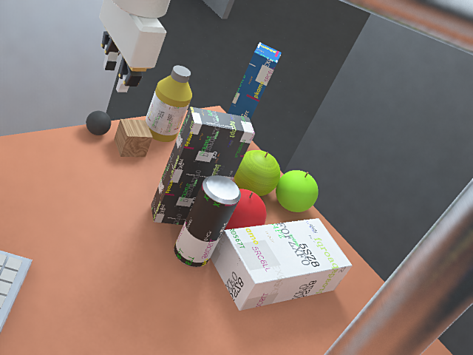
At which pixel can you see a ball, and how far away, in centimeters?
[98,123], 97.2 centimeters

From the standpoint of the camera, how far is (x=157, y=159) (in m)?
1.010

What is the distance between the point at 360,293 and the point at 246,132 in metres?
0.325

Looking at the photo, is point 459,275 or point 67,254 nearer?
point 459,275

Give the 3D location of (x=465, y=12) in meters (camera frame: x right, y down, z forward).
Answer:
(0.143, -0.103, 0.384)

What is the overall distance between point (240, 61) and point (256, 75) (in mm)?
1982

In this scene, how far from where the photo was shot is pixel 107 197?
902 millimetres

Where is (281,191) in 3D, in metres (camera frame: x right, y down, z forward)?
(0.074, 0.024, 1.006)

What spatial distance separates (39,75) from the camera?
1.330 metres

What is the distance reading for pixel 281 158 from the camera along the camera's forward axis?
248.5 centimetres

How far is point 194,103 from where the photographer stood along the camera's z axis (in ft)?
8.361

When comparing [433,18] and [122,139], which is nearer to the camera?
[433,18]

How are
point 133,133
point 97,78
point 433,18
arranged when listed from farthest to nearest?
1. point 97,78
2. point 133,133
3. point 433,18

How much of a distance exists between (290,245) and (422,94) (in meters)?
0.571

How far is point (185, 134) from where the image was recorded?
0.812 meters

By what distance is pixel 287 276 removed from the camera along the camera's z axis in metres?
0.829

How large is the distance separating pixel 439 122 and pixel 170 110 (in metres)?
0.581

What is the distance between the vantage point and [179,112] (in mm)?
1017
